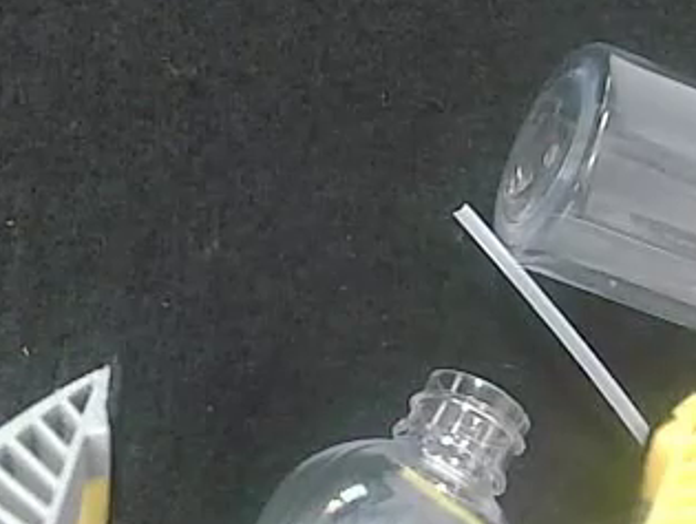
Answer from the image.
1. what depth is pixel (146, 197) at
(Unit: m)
0.188 m
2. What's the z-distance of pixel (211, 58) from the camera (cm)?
20.1 cm
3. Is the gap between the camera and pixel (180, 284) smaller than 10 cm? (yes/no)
no
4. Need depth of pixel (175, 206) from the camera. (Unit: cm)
18.9 cm
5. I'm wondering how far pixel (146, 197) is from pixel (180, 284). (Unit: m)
0.018 m
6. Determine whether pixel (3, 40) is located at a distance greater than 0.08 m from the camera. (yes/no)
yes
